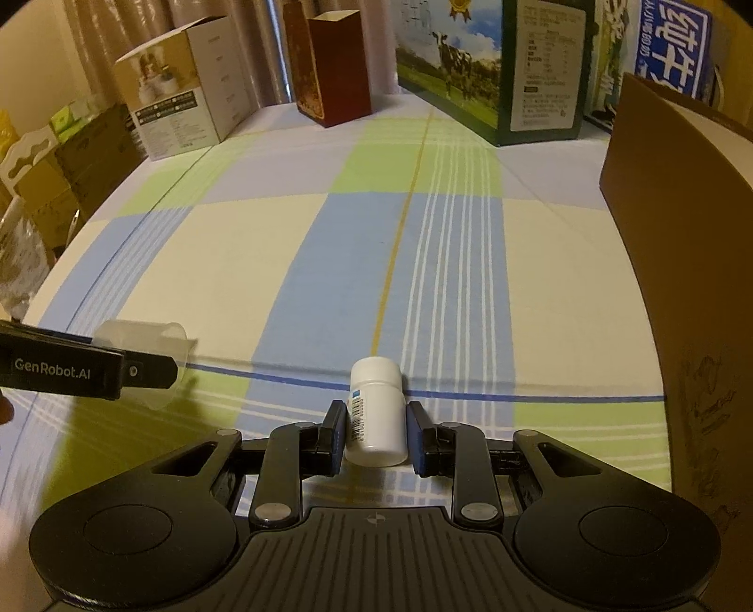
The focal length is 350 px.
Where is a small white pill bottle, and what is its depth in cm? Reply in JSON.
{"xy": [377, 414], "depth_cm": 13.0}
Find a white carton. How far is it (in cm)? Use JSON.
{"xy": [188, 104], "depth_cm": 34.3}
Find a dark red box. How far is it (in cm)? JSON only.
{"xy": [337, 71], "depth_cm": 32.2}
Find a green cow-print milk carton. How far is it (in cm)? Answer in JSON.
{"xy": [494, 71], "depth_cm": 25.0}
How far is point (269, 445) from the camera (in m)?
0.084
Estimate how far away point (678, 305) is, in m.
0.142
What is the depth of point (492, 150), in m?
0.308
